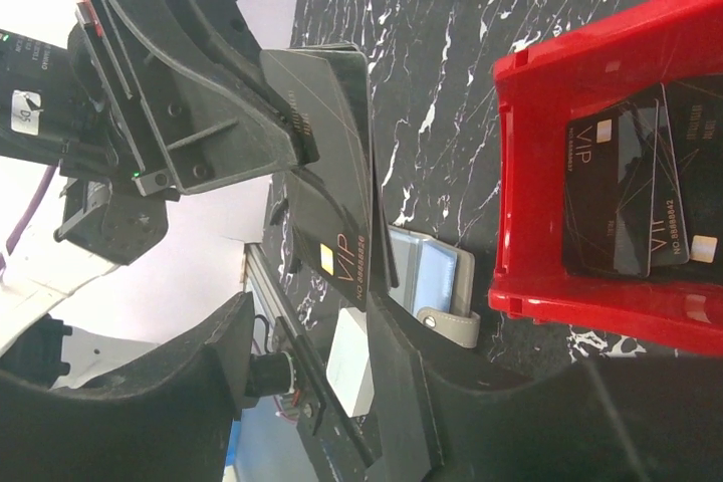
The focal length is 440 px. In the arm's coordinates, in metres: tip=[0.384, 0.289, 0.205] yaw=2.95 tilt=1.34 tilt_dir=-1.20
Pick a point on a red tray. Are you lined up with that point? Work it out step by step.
Red tray: at (670, 39)
Going straight down, the gripper lands at: (532, 296)
Offset right in the picture ≈ 0.055 m
Offset up in the picture ≈ 0.093 m
Picture right, in the arm's axes = (cos(yaw), sin(yaw)) = (cos(2.95), sin(2.95)) = (-0.982, 0.190)
Picture up, in the arm's axes = (-sin(yaw), cos(yaw)) = (-0.190, -0.982)
Move = offset right × picture right + offset up × picture up = 0.055 × (-0.982, 0.190) + 0.093 × (-0.190, -0.982) = (-0.072, -0.081) m
New position = tip + move = (0.384, 0.289) + (-0.072, -0.081) = (0.312, 0.208) m
Distance to move = √((-0.072)² + (-0.081)²) = 0.108 m
Lined up (within 0.02 m)? 0.108 ≥ 0.02, so no
